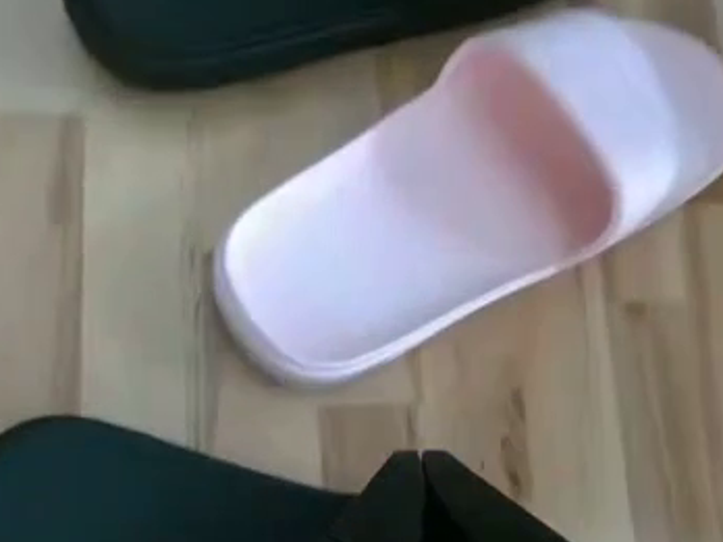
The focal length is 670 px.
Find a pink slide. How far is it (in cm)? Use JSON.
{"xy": [574, 125], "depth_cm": 23.8}
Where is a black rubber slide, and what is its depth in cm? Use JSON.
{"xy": [177, 38], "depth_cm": 25.0}
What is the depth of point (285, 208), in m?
0.250
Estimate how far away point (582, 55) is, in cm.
25.4
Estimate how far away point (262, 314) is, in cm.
23.6
